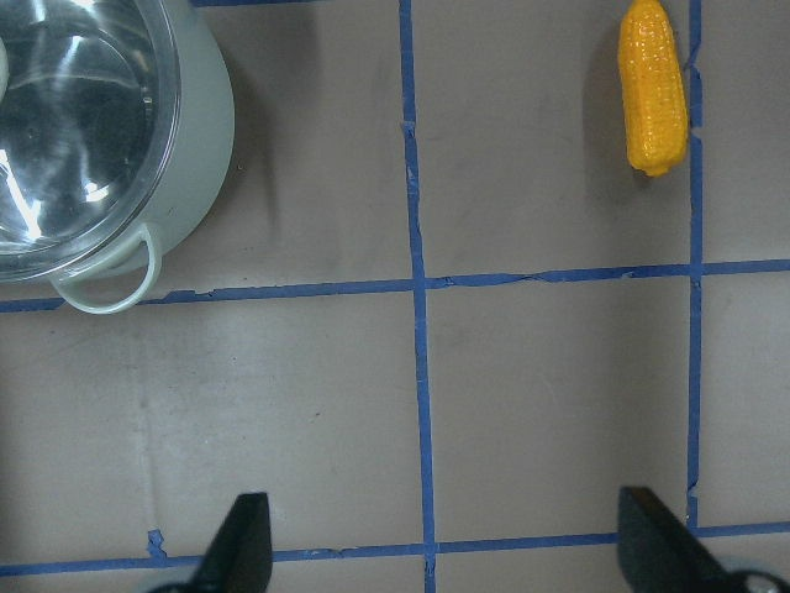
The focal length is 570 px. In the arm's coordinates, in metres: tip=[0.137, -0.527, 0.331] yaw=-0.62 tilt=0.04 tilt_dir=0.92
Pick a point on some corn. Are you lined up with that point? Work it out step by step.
Corn: at (652, 85)
Going straight down, the gripper lands at: (413, 344)
Gap right in the image ≈ 0.184 m
Gap up in the image ≈ 0.200 m
Image right, in the arm's axes = (cos(yaw), sin(yaw)) = (cos(-0.62), sin(-0.62)) = (0.814, -0.581)
Image up, in the arm's axes = (-sin(yaw), cos(yaw)) = (0.581, 0.814)
Move = gap right × image right + gap up × image up = 0.184 × (0.814, -0.581) + 0.200 × (0.581, 0.814) = (0.266, 0.056) m
Goal = tip + move = (0.137, -0.527) + (0.266, 0.056) = (0.403, -0.471) m
Length of the move = √(0.266² + 0.056²) = 0.272 m
Lined up (within 0.02 m)? 0.272 ≥ 0.02, so no
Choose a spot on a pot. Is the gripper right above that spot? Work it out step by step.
Pot: at (196, 137)
Going straight down, the gripper lands at: (413, 344)
Gap right in the image ≈ -0.138 m
Gap up in the image ≈ 0.152 m
Image right, in the arm's axes = (cos(yaw), sin(yaw)) = (cos(-0.62), sin(-0.62)) = (0.814, -0.581)
Image up, in the arm's axes = (-sin(yaw), cos(yaw)) = (0.581, 0.814)
Move = gap right × image right + gap up × image up = -0.138 × (0.814, -0.581) + 0.152 × (0.581, 0.814) = (-0.024, 0.204) m
Goal = tip + move = (0.137, -0.527) + (-0.024, 0.204) = (0.113, -0.323) m
Length of the move = √((-0.024)² + 0.204²) = 0.205 m
Lined up (within 0.02 m)? 0.205 ≥ 0.02, so no
